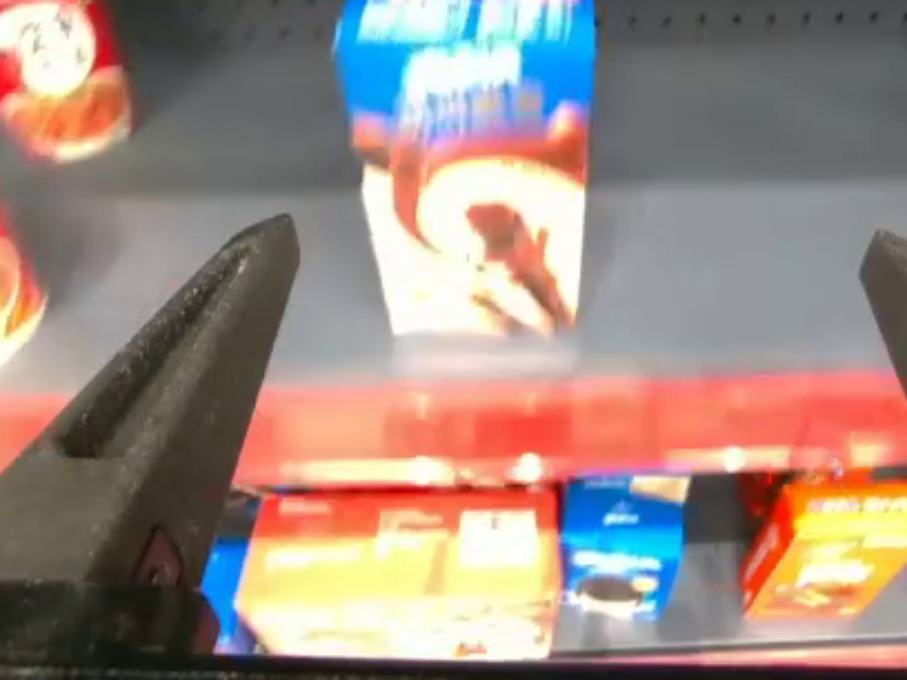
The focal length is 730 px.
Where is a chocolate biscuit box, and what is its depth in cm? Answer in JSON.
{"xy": [465, 67], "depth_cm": 23.9}
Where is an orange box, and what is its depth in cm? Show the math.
Location: (396, 572)
Opposite edges: (243, 575), (559, 575)
Size in the image = 559 − 243 = 316 px
Physical size ≈ 23.0 cm
Depth = focal length × physical size ÷ size in the image = 730 × 23.0 ÷ 316 = 53.1 cm
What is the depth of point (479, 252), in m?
0.30
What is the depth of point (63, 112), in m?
0.41
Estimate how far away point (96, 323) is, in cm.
34.0
